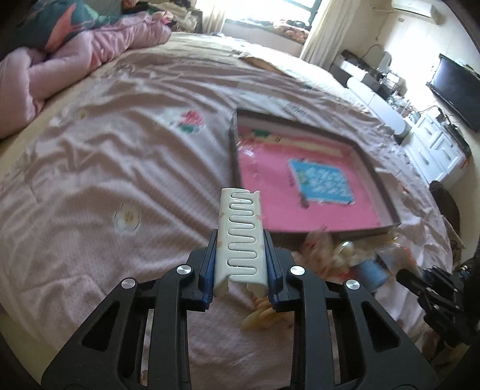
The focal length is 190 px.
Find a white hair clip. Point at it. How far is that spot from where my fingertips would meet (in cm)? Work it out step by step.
Where the fingertips would meet: pixel (239, 239), depth ≈ 13.1 cm
White hair clip: pixel (241, 237), depth ≈ 9.9 cm
Ahead = object depth - fingertip depth = 9.9 - 13.1 = -3.2 cm
Right of the fingertips ≈ 0.1 cm
Down from the fingertips ≈ -1.0 cm
Distance = √(ahead² + right² + down²) = √((-3.2)² + 0.1² + (-1.0)²) = 3.4 cm
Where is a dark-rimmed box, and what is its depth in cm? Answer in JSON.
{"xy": [385, 195], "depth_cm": 28.5}
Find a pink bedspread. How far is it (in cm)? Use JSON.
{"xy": [105, 168], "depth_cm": 19.2}
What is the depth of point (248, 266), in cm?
8.4
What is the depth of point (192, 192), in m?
0.21
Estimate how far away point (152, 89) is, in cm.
32.6
